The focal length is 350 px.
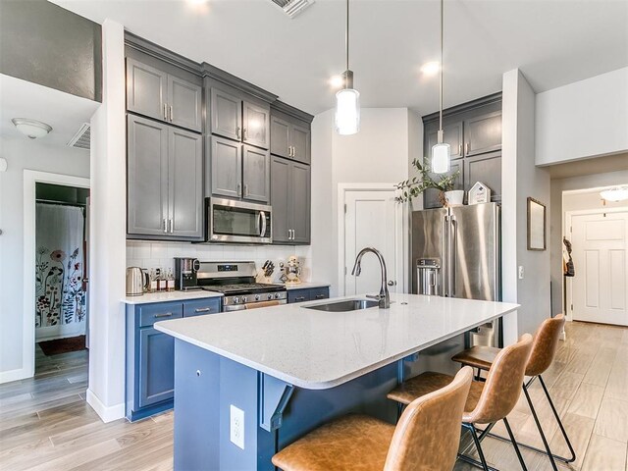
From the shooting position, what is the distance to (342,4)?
7.93ft

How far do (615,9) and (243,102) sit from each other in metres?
3.05

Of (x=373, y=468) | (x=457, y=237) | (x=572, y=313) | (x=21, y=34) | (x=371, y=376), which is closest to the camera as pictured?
(x=373, y=468)

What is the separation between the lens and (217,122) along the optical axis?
11.0 ft

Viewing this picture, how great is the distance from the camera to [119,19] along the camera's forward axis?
8.45 ft

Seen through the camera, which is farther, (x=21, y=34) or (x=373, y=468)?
(x=21, y=34)

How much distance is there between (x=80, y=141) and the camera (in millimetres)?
3584

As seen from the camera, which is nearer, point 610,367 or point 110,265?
point 110,265

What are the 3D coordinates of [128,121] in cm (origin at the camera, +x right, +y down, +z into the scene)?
(-144, -89, 274)

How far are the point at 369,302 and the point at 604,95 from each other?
3119mm

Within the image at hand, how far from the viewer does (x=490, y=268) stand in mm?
3404

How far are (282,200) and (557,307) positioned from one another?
444 centimetres

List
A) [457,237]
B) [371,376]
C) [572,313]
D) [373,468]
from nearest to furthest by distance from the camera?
1. [373,468]
2. [371,376]
3. [457,237]
4. [572,313]

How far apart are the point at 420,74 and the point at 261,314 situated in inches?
110

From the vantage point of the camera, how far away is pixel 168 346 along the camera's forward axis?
267 cm

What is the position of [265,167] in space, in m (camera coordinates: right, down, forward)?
(-0.53, -0.74, 3.85)

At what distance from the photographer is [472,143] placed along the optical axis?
405 centimetres

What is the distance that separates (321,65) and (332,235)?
1.86 metres

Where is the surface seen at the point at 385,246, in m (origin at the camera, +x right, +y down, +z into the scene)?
(0.83, 0.13, 4.12)

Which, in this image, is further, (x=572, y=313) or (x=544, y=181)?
(x=572, y=313)

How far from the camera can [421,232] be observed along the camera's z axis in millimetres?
3996

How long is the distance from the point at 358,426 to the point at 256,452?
1.21 feet

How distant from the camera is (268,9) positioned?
97.3 inches
